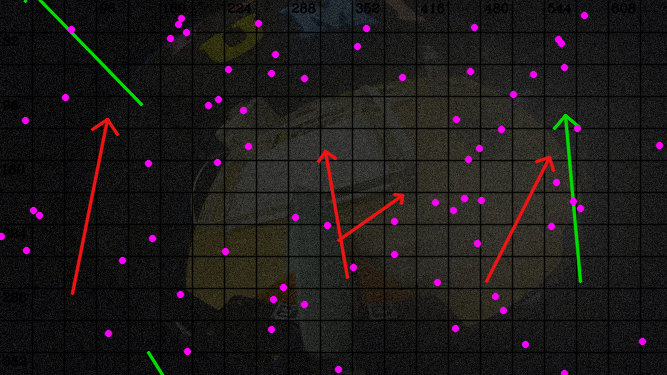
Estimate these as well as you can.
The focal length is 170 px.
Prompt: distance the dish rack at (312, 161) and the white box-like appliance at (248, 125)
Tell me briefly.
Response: Around 241 mm, point to point.

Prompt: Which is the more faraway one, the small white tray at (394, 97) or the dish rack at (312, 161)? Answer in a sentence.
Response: The small white tray sits farther back.

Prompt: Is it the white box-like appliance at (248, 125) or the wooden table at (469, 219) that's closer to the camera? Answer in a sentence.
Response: The nearer one is the wooden table.

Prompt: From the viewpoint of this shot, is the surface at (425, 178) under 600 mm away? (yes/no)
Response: yes

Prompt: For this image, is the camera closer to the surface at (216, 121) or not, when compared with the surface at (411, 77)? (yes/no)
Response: no

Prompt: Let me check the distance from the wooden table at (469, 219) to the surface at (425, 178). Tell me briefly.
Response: Looks like 98 mm.

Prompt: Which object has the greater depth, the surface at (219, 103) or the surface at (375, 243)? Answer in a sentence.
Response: The surface at (219, 103) is farther.

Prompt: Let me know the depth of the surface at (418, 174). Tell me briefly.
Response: Approximately 248 mm.

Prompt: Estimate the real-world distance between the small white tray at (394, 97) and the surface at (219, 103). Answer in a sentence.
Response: My estimate is 785 mm.

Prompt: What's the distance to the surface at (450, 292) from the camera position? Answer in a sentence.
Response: The camera is 127 mm from the surface at (450, 292).

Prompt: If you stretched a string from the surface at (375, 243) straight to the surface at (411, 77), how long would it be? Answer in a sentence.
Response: My estimate is 782 mm.

